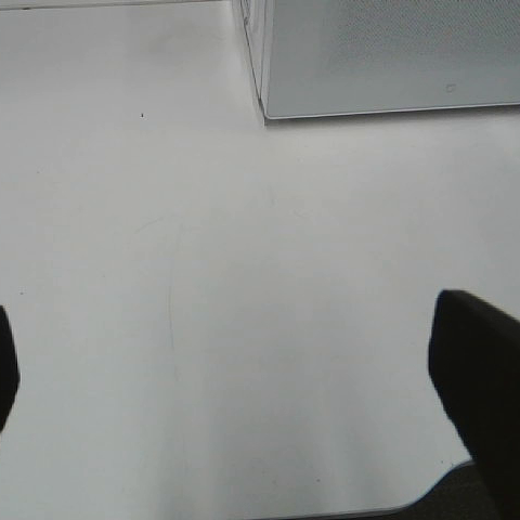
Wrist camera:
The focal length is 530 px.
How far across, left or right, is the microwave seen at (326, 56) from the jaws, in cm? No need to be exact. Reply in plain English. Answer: Measured left/right from the fingertips, the microwave seen at (326, 56) sits 10 centimetres to the right.
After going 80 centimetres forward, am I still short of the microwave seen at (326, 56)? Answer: no
